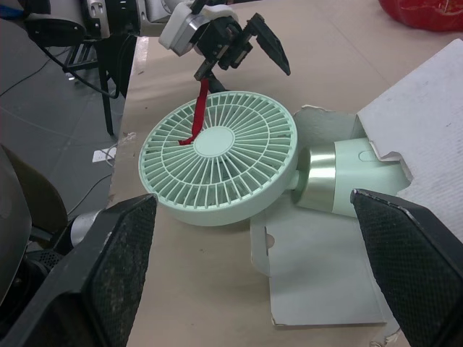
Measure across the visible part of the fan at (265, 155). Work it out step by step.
Real size ≈ 19.0 cm
Endpoints: (139, 164), (371, 148)
Size in the image = √((371 - 139)² + (164 - 148)²) = 233 px
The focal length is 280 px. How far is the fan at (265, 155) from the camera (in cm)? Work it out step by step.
Distance from the camera = focal length · real size / size in the image = 280 · 19.0 / 233 = 22.8 cm
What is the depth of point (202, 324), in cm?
21.8
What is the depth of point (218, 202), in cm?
21.0
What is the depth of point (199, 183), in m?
0.224
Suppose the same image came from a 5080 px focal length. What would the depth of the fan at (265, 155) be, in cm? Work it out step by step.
Distance from the camera = focal length · real size / size in the image = 5080 · 19.0 / 233 = 414.2 cm
